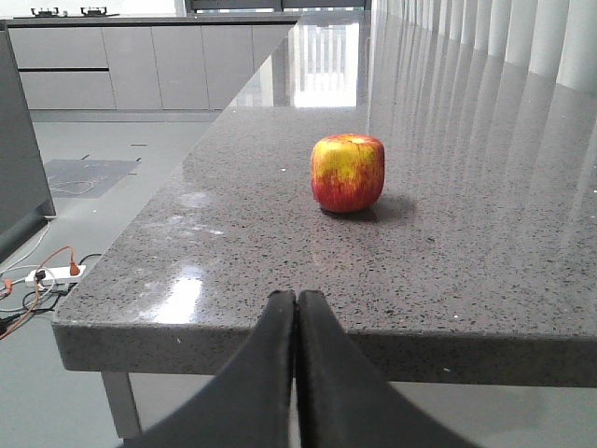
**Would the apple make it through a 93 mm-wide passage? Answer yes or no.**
Yes

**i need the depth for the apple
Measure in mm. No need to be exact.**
391 mm

